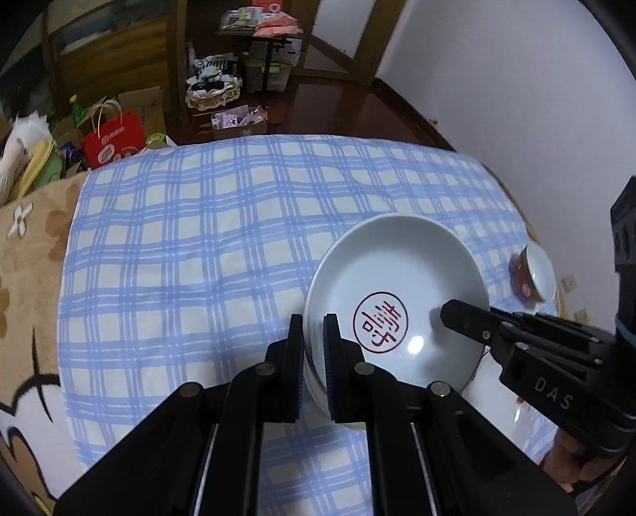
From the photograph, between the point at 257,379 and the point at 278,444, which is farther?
the point at 278,444

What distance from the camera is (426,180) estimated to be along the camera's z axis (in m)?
0.38

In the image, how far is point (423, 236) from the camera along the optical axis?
0.14m

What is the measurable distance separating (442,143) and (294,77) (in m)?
1.19

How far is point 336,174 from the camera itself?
13.28 inches

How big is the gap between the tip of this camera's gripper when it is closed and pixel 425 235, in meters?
0.09

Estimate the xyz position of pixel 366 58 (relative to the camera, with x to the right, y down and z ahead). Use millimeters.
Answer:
(417, -1625, 1466)

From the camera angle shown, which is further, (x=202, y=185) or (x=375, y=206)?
(x=375, y=206)

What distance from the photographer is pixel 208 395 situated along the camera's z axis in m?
0.07

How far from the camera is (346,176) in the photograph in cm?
34.2

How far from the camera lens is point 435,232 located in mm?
137

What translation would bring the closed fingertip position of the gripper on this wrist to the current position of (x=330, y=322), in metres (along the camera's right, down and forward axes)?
(0.007, -0.005, -0.020)

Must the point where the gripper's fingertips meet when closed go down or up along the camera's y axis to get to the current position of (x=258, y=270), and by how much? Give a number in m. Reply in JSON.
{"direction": "up", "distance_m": 0.023}

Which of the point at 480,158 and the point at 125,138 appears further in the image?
the point at 480,158

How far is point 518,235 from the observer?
391mm

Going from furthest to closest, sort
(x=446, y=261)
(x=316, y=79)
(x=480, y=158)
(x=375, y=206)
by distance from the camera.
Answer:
(x=316, y=79), (x=480, y=158), (x=375, y=206), (x=446, y=261)

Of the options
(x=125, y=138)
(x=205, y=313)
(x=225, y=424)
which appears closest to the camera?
(x=225, y=424)

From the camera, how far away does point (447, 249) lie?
139 mm

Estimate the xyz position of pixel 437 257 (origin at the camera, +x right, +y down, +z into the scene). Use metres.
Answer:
(0.079, -0.001, 0.145)

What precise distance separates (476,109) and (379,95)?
927 mm

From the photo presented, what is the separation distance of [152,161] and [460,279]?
402 millimetres

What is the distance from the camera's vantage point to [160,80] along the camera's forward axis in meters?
0.74

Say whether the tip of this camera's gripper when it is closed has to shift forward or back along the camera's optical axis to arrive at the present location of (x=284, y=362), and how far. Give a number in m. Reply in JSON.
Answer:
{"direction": "back", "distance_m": 0.046}

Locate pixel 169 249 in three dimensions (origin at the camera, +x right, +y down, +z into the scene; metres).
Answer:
(-0.166, -0.011, 0.244)

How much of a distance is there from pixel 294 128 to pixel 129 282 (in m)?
1.16

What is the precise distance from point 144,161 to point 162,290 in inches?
8.53

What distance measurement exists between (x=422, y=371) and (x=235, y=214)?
0.25m
